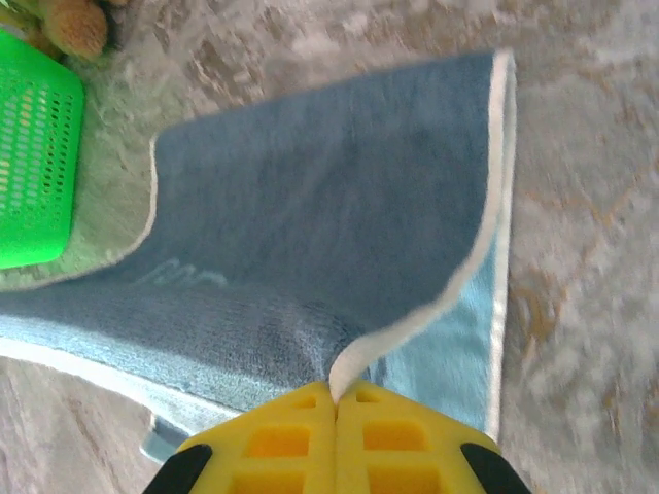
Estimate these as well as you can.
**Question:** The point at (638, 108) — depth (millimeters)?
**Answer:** It's about 156 millimeters away.

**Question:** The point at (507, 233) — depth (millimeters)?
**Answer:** It's about 178 millimeters away.

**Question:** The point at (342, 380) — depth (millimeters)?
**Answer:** It's about 84 millimeters away.

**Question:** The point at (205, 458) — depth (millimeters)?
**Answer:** It's about 60 millimeters away.

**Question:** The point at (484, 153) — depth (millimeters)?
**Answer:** It's about 183 millimeters away.

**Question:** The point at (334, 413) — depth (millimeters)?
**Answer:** It's about 74 millimeters away.

